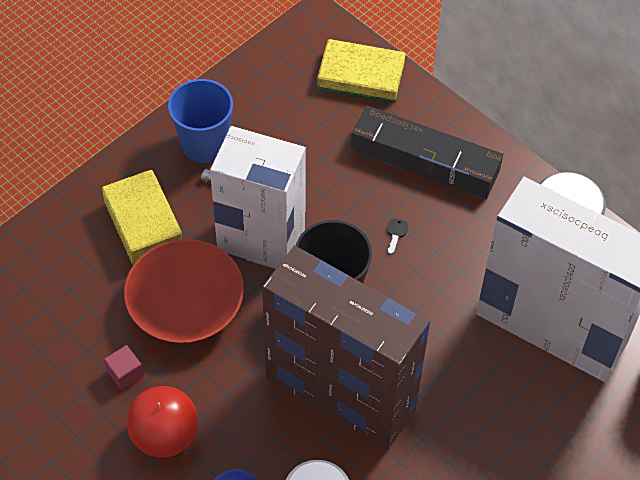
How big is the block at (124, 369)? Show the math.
Real span ≈ 3.7 cm
Edges: (114, 352), (132, 381)
Span in pixels = √((132 - 114)² + (381 - 352)²) = 34 px
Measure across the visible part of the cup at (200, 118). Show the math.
Real span ≈ 10.0 cm
Edges: (200, 79), (200, 162)
Span in pixels = 162 - 79 = 83 px
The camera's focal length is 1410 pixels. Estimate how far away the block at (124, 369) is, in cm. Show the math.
Distance = focal length · real span / span in pixels = 1410 · 3.7 / 34 = 153.4 cm
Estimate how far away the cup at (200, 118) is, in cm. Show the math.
Distance = focal length · real span / span in pixels = 1410 · 10.0 / 83 = 169.9 cm
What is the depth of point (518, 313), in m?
1.558
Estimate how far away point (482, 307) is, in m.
1.591
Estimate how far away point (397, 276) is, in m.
1.636
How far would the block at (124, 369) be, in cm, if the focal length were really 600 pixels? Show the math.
Distance = focal length · real span / span in pixels = 600 · 3.7 / 34 = 65.3 cm
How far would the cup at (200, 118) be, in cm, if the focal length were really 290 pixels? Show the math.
Distance = focal length · real span / span in pixels = 290 · 10.0 / 83 = 34.9 cm
